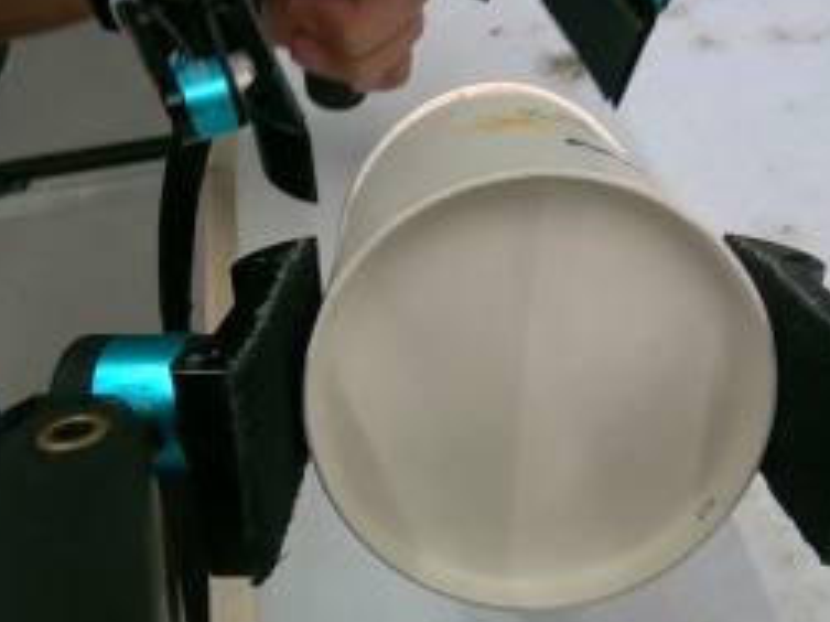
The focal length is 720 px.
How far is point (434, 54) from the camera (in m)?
0.38
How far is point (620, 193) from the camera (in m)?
0.07
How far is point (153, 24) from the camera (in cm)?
14.4
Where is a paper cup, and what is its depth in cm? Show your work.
Position in the image: (537, 398)
Opposite edges: (357, 532), (673, 207)
Apparent size = √((673 − 357)² + (532 − 207)²) = 453 px
True size ≈ 5.3 cm
Distance = focal length × true size ÷ apparent size = 720 × 5.3 ÷ 453 = 8.4 cm
